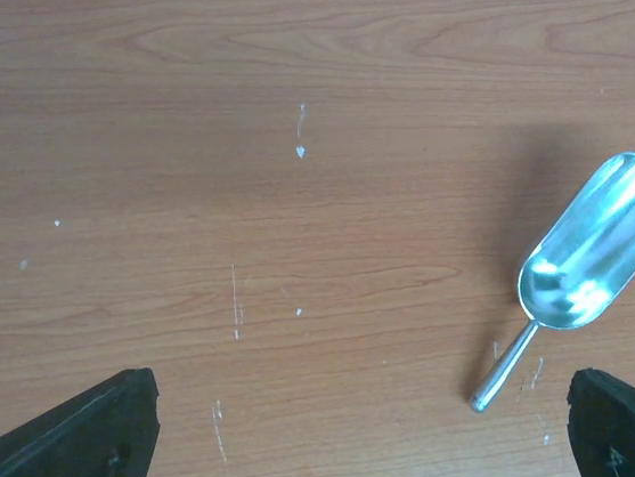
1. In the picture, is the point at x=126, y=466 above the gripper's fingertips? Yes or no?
No.
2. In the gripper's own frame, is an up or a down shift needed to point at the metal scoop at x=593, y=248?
Down.
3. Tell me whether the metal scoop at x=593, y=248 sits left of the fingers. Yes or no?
No
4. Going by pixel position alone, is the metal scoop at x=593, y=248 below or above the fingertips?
Above.
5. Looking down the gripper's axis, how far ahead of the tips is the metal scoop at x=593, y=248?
7.0 inches.
